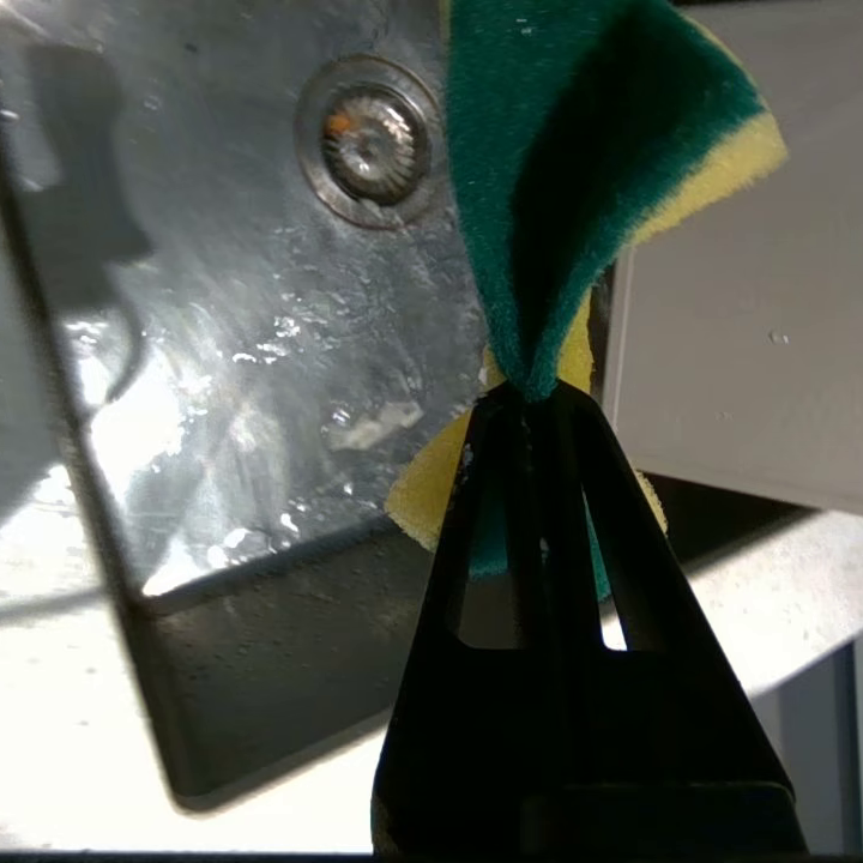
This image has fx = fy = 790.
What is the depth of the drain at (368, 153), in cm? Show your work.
True size ≈ 11.9 cm
Edge pixels: (368, 56), (368, 225)
Apparent size = 225 - 56 = 169 px
Depth = focal length × true size / apparent size = 790 × 11.9 / 169 = 55.6 cm
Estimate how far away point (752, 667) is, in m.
0.48
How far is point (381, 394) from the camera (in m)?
0.58
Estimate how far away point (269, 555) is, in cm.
53.8
